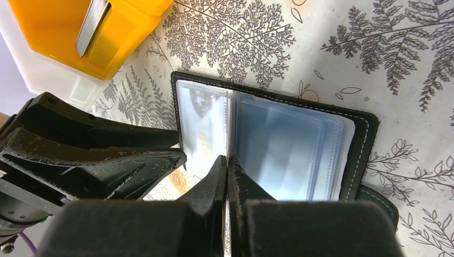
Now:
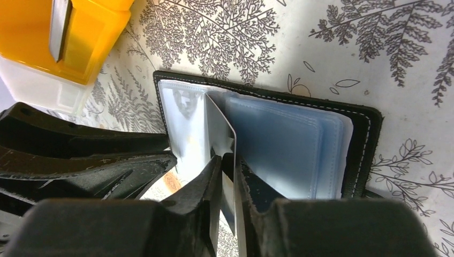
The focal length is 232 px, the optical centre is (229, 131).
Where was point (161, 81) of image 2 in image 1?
[179, 81]
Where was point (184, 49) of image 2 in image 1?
[205, 53]
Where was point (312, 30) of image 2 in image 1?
[324, 44]
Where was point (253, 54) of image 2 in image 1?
[269, 62]
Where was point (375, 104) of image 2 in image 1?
[373, 109]
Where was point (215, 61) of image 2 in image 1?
[233, 66]
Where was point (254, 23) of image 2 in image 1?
[273, 35]
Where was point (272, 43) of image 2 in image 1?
[287, 53]
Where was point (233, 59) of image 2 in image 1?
[250, 65]
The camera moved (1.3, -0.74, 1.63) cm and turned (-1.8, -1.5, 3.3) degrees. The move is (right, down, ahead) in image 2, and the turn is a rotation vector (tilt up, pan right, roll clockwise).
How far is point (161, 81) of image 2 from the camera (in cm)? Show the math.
Same point in image 1: (179, 81)
Lens distortion: small
With the camera's turn undone = (179, 81) rotated by (1.8, 1.5, -3.3) degrees = (182, 76)
Parallax in x = 182 - 161 = 21 px
Pixels from centre = 182 - 229 = -47 px
Depth = (focal length * move right - pixels from centre * move ahead) / parallax = (232 * 1.3 - (-47) * 1.63) / 21 = (301.6 - (-76.61)) / 21 = 378.21 / 21 = 18.0 cm
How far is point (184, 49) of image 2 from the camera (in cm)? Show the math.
Same point in image 1: (205, 53)
Lens distortion: small
With the camera's turn undone = (205, 53) rotated by (1.8, 1.5, -3.3) degrees = (206, 46)
Parallax in x = 206 - 184 = 22 px
Pixels from centre = 206 - 229 = -23 px
Depth = (focal length * move right - pixels from centre * move ahead) / parallax = (232 * 1.3 - (-23) * 1.63) / 22 = (301.6 - (-37.49)) / 22 = 339.09 / 22 = 15.4 cm
